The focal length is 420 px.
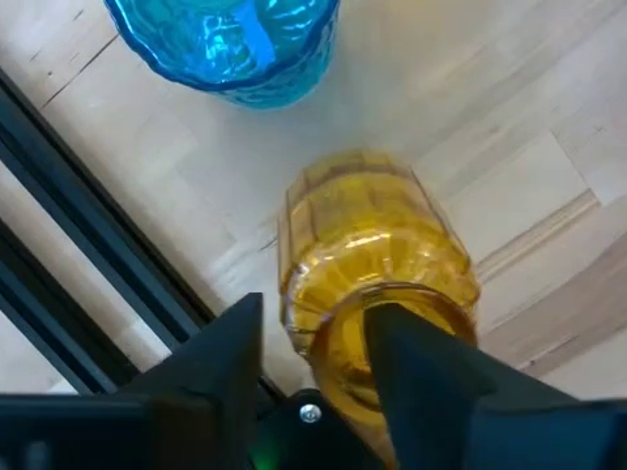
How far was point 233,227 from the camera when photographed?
7.89 inches

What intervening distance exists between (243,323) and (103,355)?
0.15m

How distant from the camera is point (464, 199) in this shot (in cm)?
19.5

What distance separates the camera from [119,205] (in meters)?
0.20

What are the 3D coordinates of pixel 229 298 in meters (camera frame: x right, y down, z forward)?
(-0.042, 0.032, 0.209)

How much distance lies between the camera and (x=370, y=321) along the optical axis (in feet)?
0.32

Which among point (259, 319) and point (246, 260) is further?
point (246, 260)

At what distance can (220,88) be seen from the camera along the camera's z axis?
0.353 ft

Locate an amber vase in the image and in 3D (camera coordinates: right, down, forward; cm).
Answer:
(376, 280), at (1.5, 1.1, 10.5)

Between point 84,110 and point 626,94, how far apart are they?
0.773ft

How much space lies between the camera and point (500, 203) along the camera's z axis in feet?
0.64

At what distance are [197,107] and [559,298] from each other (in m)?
0.19

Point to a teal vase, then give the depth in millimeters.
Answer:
(227, 41), 102 millimeters

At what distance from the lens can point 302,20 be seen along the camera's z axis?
3.94 inches

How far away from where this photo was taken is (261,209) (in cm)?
19.8

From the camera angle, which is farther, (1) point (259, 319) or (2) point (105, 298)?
(2) point (105, 298)

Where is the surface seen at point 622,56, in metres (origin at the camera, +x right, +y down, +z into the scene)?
(0.125, -0.072, 0.181)

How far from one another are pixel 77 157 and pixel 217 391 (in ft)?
0.58
